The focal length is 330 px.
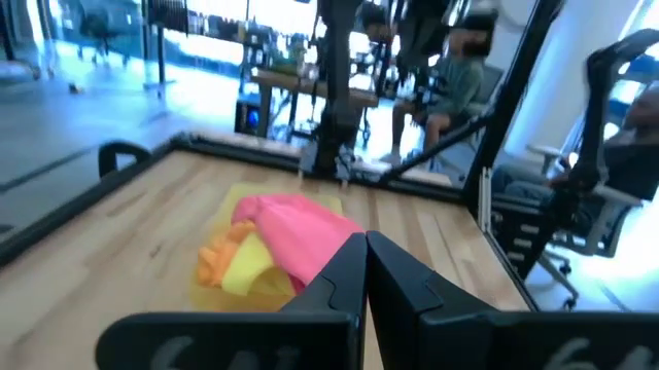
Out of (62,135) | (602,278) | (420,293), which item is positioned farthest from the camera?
(62,135)

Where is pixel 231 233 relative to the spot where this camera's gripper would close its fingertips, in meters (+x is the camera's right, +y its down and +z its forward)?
(-0.134, 0.036, 0.297)

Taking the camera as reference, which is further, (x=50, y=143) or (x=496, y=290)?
(x=50, y=143)

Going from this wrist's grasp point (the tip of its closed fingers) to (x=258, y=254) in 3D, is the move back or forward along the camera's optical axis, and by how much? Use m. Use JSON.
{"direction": "forward", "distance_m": 0.239}

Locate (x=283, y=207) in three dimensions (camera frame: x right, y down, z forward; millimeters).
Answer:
(-62, 23, 422)

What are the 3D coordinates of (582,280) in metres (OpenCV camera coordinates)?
(1.595, 0.586, 2.109)

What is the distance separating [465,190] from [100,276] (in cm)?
74.5

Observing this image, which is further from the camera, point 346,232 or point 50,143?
point 50,143

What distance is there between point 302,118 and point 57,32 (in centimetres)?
355.3

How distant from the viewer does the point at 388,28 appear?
0.49 metres

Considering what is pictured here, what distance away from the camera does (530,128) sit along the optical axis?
371.7cm

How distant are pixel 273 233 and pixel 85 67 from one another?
18.185ft

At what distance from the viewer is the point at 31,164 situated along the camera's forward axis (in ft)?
7.19

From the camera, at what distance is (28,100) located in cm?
318.1

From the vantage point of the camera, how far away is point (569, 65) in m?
3.42

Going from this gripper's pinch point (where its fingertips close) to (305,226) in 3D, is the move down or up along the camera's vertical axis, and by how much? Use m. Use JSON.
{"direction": "down", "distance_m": 0.026}

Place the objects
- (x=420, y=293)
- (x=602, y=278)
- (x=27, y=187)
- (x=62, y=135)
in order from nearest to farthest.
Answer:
(x=420, y=293) → (x=27, y=187) → (x=602, y=278) → (x=62, y=135)

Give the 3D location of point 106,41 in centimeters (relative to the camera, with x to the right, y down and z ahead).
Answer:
(-292.3, -190.2, 426.4)

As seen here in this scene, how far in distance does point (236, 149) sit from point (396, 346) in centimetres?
82.5

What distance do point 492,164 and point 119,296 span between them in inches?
29.52

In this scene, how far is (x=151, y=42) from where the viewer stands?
4251 mm

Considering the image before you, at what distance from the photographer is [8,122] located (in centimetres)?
268.6

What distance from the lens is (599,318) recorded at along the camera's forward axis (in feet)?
0.11

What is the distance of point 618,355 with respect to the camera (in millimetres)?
36

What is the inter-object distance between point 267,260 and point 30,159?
277.9 cm

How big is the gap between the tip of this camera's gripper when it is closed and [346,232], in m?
0.32
